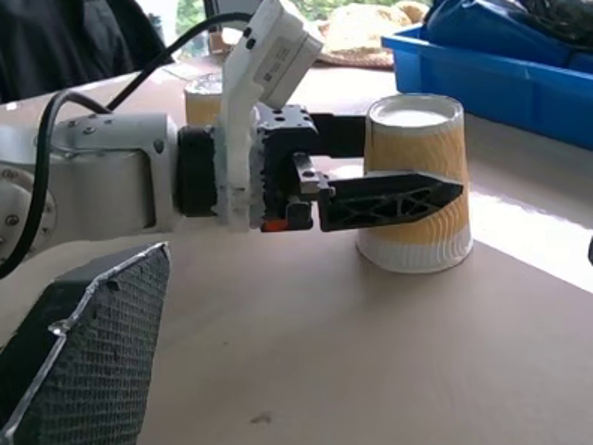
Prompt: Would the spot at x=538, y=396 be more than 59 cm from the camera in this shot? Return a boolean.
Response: False

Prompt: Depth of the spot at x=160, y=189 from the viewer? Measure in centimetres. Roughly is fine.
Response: I'd estimate 29 cm.

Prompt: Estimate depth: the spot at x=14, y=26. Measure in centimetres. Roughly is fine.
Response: About 112 cm.

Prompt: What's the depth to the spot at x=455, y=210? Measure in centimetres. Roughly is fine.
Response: About 32 cm.

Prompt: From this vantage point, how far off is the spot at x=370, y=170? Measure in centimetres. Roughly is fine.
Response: 31 cm from the camera.

